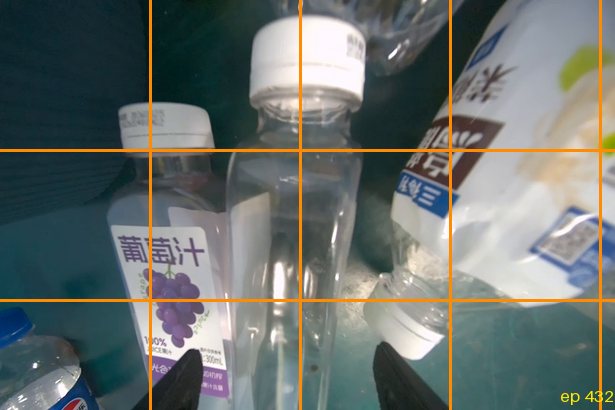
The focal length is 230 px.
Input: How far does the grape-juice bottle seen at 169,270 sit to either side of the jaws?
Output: 5.4 centimeters left
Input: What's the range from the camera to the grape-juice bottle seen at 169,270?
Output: 11.1 centimeters
